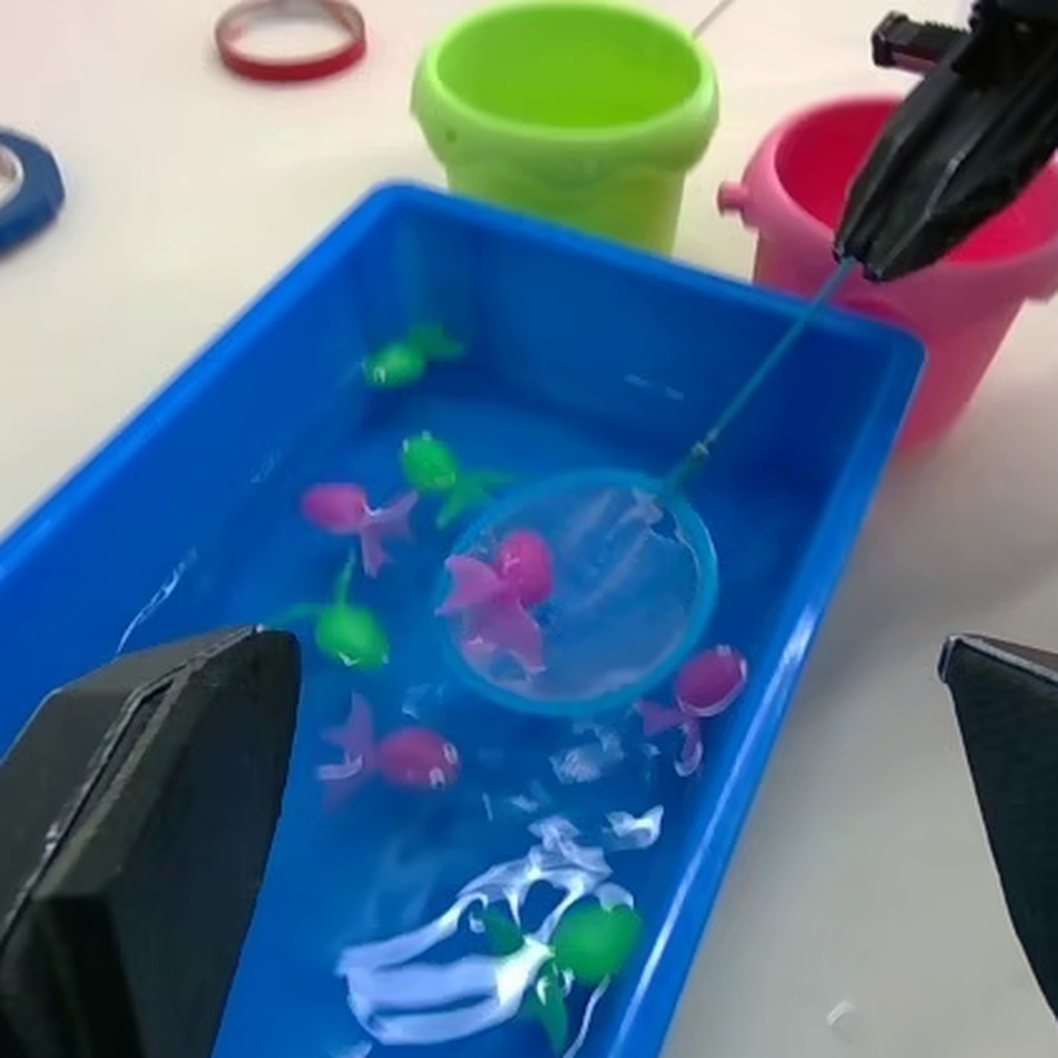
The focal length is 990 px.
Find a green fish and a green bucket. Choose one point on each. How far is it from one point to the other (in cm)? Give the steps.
Green fish: pixel (398, 363), depth ≈ 35.7 cm
Green bucket: pixel (584, 157), depth ≈ 35.3 cm
Gap in the image plane ≈ 9.9 cm
Depth gap = 35.7 - 35.3 = 0.4 cm
Straight-line distance = √(gap in the image plane² + depth gap²) = √(9.9² + 0.4²) = 9.9 cm
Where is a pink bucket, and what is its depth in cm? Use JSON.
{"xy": [1001, 265], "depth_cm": 30.7}
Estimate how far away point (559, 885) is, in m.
0.251
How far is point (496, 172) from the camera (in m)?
0.357
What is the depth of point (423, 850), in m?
0.257
